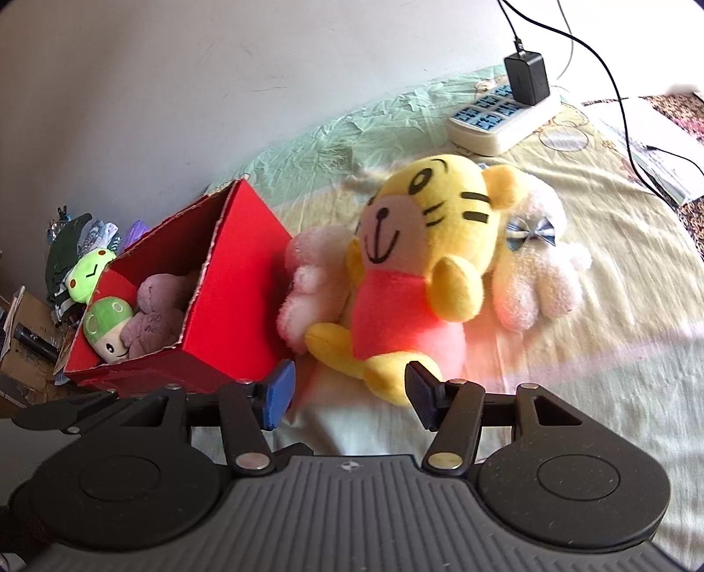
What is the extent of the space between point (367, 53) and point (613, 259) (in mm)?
535

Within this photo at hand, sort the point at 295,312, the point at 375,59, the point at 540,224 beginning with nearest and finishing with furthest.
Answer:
the point at 540,224
the point at 295,312
the point at 375,59

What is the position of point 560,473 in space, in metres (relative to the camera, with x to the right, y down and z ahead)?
(0.040, 0.036, 0.046)

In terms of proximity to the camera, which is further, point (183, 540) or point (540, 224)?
point (540, 224)

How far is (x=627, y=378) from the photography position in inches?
6.49

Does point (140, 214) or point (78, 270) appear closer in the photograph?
point (78, 270)

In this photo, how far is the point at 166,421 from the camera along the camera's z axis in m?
0.065

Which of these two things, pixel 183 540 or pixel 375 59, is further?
pixel 375 59

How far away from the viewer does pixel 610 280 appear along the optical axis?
20.9 centimetres

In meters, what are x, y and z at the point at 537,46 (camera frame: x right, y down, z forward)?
(0.362, -0.465, 0.433)

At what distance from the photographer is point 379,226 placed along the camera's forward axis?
0.711 ft

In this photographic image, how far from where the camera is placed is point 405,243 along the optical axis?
0.200 m

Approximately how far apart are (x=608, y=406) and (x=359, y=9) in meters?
0.649

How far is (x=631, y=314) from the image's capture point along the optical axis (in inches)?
7.31

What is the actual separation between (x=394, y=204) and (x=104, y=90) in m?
0.789

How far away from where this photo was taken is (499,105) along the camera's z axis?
35.1 centimetres

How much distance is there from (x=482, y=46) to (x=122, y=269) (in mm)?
731

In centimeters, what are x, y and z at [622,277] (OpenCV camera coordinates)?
(22.5, -0.7, 20.4)

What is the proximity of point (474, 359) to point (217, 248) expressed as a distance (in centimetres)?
21.9

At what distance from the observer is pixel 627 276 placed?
0.662 ft

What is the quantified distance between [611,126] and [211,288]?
0.680 meters

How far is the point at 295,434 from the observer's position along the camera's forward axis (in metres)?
0.259

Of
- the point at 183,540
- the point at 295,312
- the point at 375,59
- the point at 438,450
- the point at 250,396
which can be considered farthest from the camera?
the point at 375,59
